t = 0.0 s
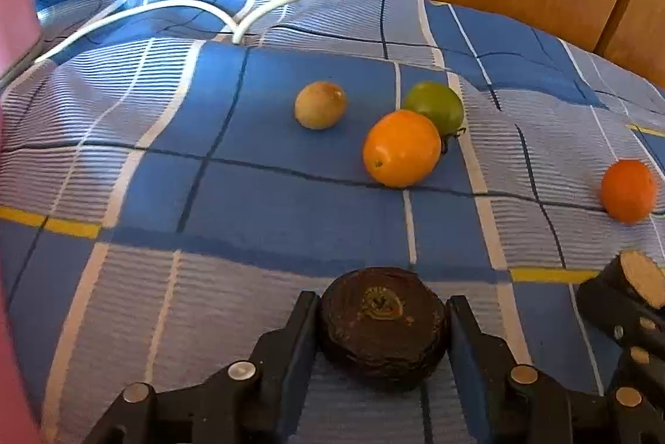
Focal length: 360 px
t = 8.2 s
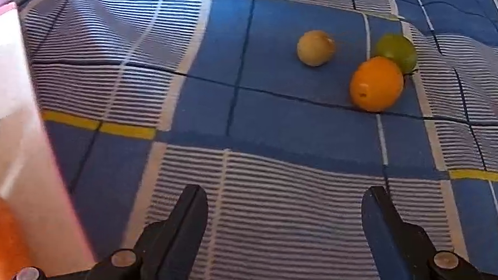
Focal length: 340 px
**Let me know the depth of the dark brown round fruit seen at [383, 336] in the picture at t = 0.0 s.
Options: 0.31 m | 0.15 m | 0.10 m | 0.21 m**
0.10 m

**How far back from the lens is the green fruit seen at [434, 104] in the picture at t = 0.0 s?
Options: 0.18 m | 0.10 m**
0.18 m

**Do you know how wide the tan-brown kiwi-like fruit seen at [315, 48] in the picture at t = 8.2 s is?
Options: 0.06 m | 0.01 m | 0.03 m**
0.03 m

